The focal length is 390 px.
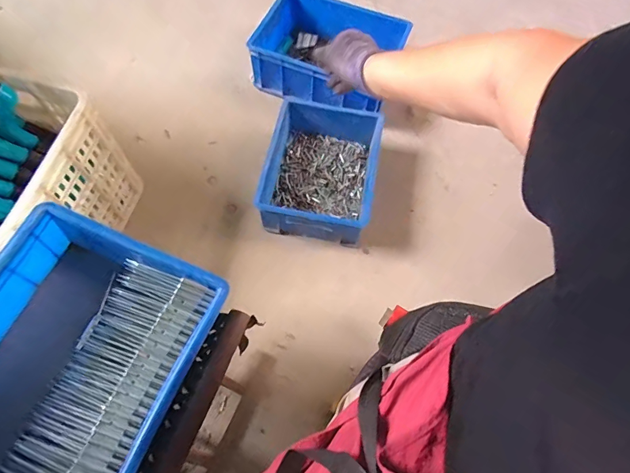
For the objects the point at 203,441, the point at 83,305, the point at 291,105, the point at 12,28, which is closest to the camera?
the point at 83,305

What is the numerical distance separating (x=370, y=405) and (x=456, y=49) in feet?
1.151

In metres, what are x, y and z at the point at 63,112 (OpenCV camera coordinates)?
(-0.538, -0.264, 0.854)

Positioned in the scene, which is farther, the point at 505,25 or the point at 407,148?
the point at 505,25

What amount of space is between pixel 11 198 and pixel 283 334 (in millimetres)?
615

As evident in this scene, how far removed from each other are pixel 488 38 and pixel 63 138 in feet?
2.447

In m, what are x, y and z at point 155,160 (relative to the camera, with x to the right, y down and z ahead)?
(-0.434, -0.205, 1.078)

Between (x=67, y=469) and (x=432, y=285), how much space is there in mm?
793

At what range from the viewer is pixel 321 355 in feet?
2.949

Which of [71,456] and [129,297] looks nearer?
[71,456]

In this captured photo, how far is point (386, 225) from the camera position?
1047mm

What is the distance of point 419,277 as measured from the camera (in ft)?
3.230

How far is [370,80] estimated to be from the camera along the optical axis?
1.594 feet

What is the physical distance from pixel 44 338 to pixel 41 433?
0.148 metres

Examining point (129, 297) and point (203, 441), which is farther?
point (203, 441)

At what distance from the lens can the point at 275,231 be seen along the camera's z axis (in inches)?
39.95

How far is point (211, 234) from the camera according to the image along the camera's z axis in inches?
39.75

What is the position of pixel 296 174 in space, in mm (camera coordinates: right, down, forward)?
(-50, -165, 1054)

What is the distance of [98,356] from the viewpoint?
0.550 m

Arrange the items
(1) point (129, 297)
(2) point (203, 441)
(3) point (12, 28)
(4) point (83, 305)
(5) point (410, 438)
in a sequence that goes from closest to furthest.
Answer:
(5) point (410, 438)
(1) point (129, 297)
(4) point (83, 305)
(2) point (203, 441)
(3) point (12, 28)

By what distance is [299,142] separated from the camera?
110.1cm

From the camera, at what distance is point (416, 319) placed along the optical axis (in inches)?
17.86

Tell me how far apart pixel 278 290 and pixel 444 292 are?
41.1cm
